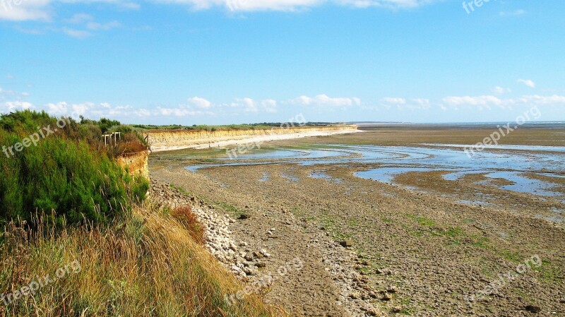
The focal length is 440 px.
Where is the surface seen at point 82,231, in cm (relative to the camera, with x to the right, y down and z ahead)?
(-306, 111, 666)

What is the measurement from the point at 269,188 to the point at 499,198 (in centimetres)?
885

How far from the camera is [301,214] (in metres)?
13.0

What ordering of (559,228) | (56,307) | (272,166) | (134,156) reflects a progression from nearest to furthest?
(56,307) → (559,228) → (134,156) → (272,166)

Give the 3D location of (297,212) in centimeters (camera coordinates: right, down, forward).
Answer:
(46, 165, 1324)

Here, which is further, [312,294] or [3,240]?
[312,294]

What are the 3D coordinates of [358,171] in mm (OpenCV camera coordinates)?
(4414, 739, 25359)

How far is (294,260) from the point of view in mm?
8617

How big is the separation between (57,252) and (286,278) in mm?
3726

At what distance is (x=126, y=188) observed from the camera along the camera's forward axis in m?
7.94

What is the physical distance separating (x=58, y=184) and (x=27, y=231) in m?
0.87

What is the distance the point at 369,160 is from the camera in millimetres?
32281

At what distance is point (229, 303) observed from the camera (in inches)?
212

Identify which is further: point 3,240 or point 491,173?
point 491,173

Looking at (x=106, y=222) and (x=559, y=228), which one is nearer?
(x=106, y=222)

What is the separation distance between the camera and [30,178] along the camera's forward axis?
275 inches

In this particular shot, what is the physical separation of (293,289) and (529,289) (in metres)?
4.01

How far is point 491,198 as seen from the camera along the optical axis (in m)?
16.0

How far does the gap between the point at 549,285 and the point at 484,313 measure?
6.14 feet

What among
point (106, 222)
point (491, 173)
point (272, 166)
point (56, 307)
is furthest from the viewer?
point (272, 166)

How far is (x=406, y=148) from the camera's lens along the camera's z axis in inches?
1796

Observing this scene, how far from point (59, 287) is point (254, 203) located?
9.73 meters

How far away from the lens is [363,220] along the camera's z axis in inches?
480
